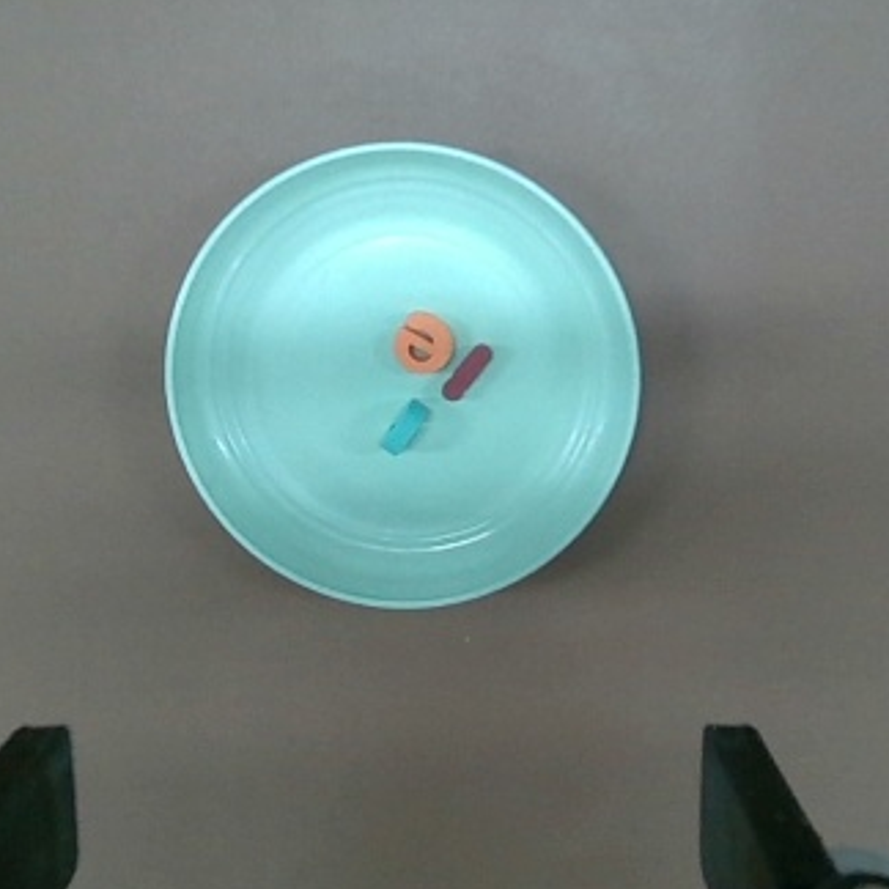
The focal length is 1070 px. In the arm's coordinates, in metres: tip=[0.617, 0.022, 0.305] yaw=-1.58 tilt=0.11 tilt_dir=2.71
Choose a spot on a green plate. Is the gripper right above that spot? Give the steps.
Green plate: at (289, 388)
Where the gripper would land: (464, 363)
Error right in the image ≈ -0.077 m
Error up in the image ≈ -0.011 m
Image right, in the arm's axes = (cos(yaw), sin(yaw)) = (cos(-1.58), sin(-1.58)) = (-0.009, -1.000)
Image up, in the arm's axes = (-sin(yaw), cos(yaw)) = (1.000, -0.009)
Move = error right × image right + error up × image up = -0.077 × (-0.009, -1.000) + (-0.011) × (1.000, -0.009) = (-0.010, 0.077) m
New position = tip + move = (0.617, 0.022) + (-0.010, 0.077) = (0.607, 0.099) m
Distance to move = √((-0.010)² + 0.077²) = 0.078 m
Lined up (within 0.02 m)? 0.078 ≥ 0.02, so no
